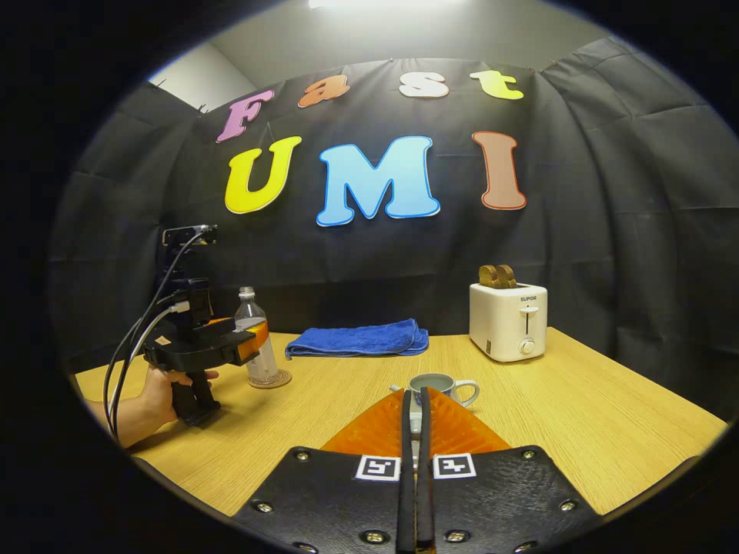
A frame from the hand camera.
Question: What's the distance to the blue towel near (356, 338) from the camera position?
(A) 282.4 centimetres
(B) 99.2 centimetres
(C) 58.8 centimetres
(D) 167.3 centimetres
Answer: (C)

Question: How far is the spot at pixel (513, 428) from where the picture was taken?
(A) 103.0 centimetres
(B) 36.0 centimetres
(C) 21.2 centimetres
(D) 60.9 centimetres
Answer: (C)

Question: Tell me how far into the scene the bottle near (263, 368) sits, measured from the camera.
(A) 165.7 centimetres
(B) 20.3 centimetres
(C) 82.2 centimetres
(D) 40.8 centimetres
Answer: (D)

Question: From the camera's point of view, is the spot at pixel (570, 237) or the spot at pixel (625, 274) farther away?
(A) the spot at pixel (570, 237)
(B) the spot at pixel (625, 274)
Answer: (A)

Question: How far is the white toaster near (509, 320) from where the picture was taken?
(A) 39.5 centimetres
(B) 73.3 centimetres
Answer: (A)

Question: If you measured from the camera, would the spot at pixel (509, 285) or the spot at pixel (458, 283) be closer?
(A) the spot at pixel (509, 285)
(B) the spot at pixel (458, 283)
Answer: (A)

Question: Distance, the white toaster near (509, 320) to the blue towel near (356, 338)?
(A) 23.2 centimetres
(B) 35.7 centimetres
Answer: (B)

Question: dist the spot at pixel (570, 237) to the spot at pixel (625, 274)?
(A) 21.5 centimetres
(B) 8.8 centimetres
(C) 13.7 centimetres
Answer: (A)

